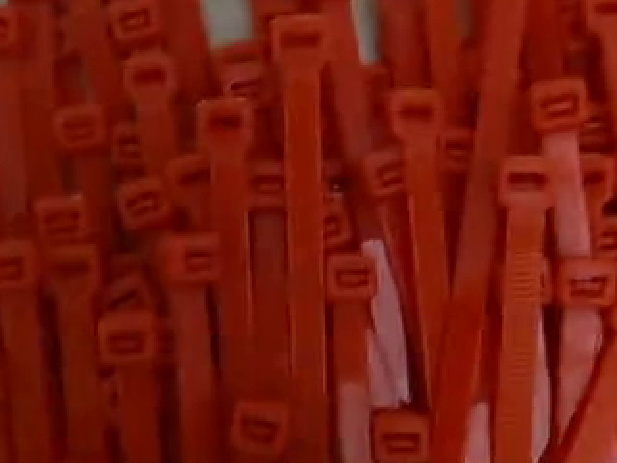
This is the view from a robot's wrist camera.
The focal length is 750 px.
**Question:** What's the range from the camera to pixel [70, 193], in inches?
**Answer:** approximately 5.4 inches

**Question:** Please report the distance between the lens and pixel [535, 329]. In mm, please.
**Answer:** approximately 125 millimetres

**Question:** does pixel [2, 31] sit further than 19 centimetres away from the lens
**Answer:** no

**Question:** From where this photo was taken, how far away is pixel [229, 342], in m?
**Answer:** approximately 0.126 metres

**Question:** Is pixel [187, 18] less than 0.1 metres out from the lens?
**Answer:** no

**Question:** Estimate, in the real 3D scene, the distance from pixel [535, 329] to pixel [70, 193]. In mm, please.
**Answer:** approximately 86 millimetres

